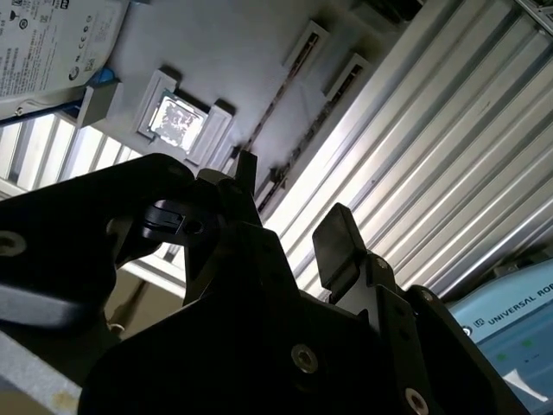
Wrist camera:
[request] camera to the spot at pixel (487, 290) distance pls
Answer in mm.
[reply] 306mm
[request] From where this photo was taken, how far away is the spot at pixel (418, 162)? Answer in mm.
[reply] 288mm
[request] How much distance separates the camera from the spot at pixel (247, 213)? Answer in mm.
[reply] 106mm
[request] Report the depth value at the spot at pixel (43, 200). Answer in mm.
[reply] 77mm
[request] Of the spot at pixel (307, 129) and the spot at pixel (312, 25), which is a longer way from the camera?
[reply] the spot at pixel (307, 129)
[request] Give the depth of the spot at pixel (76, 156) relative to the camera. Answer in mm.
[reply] 297mm
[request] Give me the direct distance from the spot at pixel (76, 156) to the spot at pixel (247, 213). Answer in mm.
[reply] 258mm
